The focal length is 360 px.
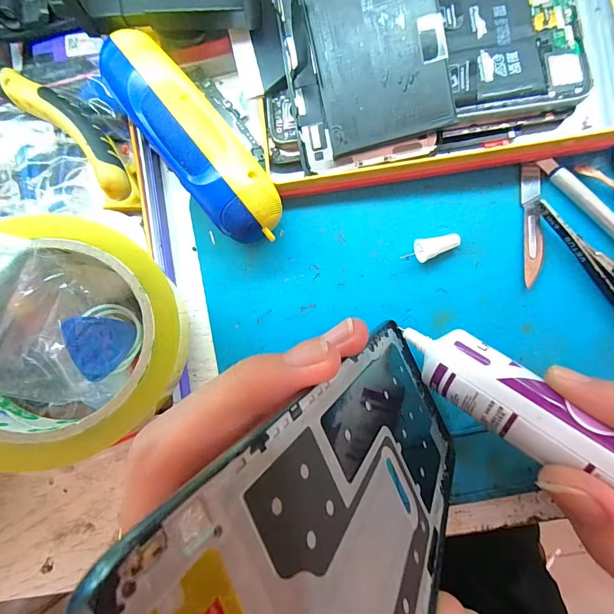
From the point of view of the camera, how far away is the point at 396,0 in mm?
162

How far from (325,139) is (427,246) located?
7.4 cm

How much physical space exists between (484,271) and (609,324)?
0.210 feet

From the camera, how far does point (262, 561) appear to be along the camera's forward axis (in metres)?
0.061

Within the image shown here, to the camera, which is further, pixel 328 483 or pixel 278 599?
pixel 328 483

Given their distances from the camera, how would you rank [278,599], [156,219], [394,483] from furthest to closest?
[156,219] > [394,483] > [278,599]

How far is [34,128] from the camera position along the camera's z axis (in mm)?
190

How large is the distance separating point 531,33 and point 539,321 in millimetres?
143

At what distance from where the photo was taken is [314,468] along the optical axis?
8.2 cm

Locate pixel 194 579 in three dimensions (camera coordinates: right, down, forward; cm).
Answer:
(-1.6, 3.9, 5.1)

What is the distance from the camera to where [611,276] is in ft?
0.560

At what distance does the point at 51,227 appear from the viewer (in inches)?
5.81

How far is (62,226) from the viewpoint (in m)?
0.149

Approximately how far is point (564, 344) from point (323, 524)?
6.40 inches

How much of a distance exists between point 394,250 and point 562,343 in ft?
0.310

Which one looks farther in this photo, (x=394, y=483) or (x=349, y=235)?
(x=349, y=235)

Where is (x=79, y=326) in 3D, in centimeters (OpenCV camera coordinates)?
(-9.8, 0.9, 15.4)

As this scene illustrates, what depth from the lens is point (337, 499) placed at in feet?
0.277

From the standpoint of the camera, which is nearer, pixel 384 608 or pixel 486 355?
pixel 384 608

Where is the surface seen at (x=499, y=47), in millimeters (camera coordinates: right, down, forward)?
(96, -130, 178)

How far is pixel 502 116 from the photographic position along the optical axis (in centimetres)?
17.9

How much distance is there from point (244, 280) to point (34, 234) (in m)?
0.093

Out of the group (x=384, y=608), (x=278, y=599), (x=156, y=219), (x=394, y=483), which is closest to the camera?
(x=278, y=599)
